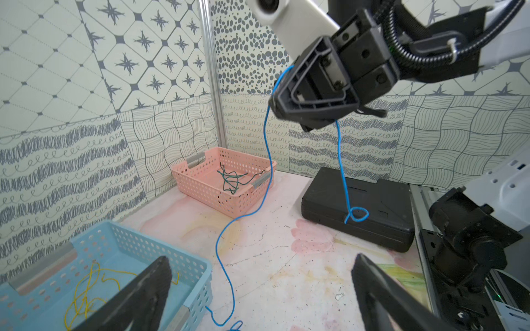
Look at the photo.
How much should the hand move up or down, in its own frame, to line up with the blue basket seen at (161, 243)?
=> 191 mm down
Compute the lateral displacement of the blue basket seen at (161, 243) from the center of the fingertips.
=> 183 mm to the left
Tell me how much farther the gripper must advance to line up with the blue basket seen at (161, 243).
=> Roughly 177 mm
